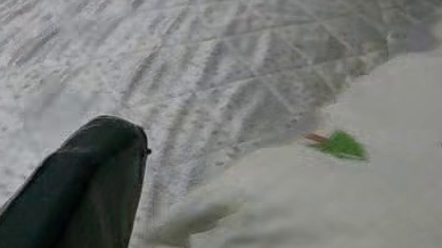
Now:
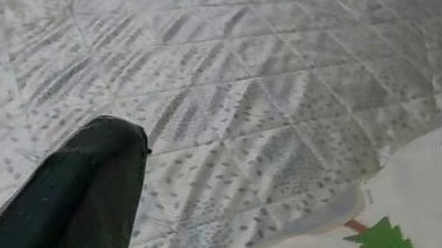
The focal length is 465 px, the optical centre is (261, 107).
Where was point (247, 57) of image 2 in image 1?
[213, 20]
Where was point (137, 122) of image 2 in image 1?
[113, 79]
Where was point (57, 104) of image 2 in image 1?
[35, 66]
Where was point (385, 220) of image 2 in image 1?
[341, 130]
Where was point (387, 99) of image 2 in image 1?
[345, 52]
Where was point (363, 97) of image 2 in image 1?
[323, 51]
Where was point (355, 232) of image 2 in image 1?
[316, 142]
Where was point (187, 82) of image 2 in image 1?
[157, 43]
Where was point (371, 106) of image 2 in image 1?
[331, 58]
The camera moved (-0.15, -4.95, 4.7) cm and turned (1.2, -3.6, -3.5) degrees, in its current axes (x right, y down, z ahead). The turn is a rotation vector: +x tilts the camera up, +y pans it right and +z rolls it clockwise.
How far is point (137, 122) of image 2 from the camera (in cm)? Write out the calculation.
Same point in image 1: (113, 79)
Lens distortion: small
Without the rotation = (113, 79) rotated by (-1.2, 3.6, 3.5) degrees = (146, 81)
Disparity in y = 81 − 122 = -41 px
Pixels from centre = 81 − 107 = -26 px
Depth = (focal length × move down − pixels from centre × move ahead) / disparity = (465 × (-4.95) − (-26) × 4.7) / (-41) = (-2301.75 − (-122.2)) / (-41) = -2179.55 / (-41) = 53.2 cm
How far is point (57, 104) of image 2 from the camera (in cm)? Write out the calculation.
Same point in image 1: (35, 66)
Lens distortion: small
Without the rotation = (35, 66) rotated by (-1.2, 3.6, 3.5) degrees = (73, 64)
Disparity in y = 64 − 104 = -40 px
Pixels from centre = 64 − 107 = -43 px
Depth = (focal length × move down − pixels from centre × move ahead) / disparity = (465 × (-4.95) − (-43) × 4.7) / (-40) = (-2301.75 − (-202.1)) / (-40) = -2099.65 / (-40) = 52.5 cm
